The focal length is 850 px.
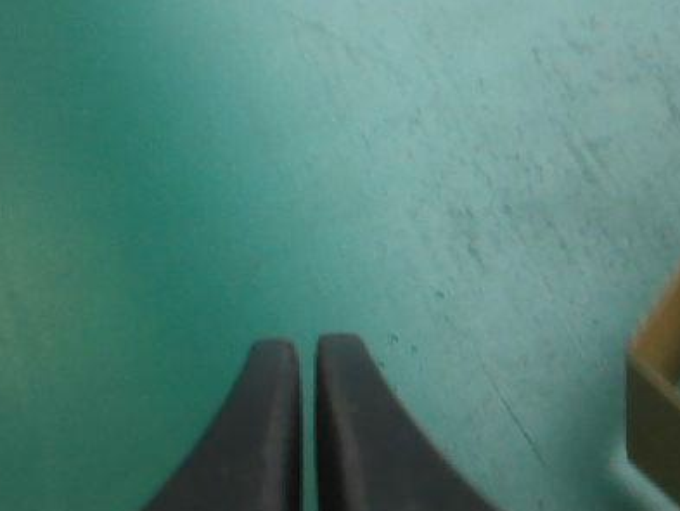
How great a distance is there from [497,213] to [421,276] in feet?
0.161

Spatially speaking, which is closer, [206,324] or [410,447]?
[410,447]

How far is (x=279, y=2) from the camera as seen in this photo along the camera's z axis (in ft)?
1.602

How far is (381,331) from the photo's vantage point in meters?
0.415

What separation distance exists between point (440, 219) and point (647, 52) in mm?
138

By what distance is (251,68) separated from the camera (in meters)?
0.477

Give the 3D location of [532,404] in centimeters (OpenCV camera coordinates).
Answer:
(8.5, 6.5, 39.4)

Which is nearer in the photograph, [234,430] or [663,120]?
[234,430]

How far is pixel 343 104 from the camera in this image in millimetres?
459

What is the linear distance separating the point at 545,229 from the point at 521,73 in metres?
0.088

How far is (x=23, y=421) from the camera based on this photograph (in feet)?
1.405

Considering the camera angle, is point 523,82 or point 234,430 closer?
point 234,430

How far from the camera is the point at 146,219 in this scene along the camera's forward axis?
45.5 centimetres

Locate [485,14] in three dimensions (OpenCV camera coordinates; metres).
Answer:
(0.080, -0.132, 0.464)

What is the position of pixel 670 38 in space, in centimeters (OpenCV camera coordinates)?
(16.9, -11.1, 44.1)

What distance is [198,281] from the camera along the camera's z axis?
0.439 metres

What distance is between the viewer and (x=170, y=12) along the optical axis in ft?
1.635

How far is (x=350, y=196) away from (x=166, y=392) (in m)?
0.133

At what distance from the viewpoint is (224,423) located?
9.4 cm

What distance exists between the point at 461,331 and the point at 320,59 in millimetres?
171

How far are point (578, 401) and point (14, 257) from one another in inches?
11.64
